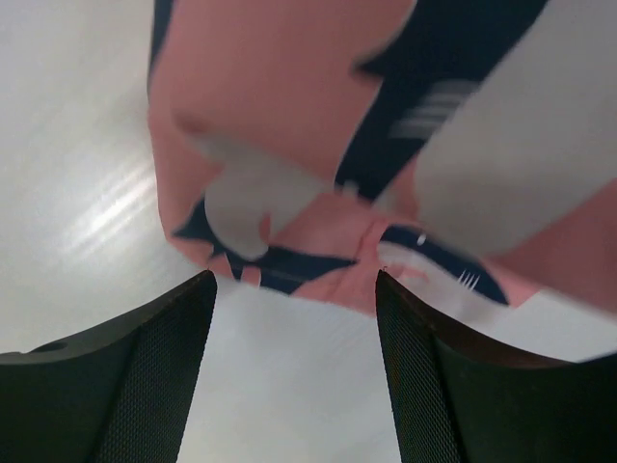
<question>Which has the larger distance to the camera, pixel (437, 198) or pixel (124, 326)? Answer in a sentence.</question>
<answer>Comparing pixel (124, 326) and pixel (437, 198), the more distant object is pixel (437, 198).</answer>
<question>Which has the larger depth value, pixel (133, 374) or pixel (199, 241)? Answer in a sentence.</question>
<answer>Depth comparison of pixel (133, 374) and pixel (199, 241): the farther is pixel (199, 241).</answer>
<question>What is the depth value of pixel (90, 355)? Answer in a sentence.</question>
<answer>Looking through the camera, pixel (90, 355) is about 68 millimeters away.</answer>
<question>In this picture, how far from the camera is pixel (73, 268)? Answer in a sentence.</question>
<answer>Seen from the camera, pixel (73, 268) lies at a depth of 166 millimeters.</answer>
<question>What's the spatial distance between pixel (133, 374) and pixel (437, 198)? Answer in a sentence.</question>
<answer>Pixel (133, 374) and pixel (437, 198) are 139 millimeters apart.</answer>
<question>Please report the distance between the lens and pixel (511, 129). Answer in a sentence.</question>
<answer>In camera coordinates, pixel (511, 129) has a depth of 163 millimeters.</answer>
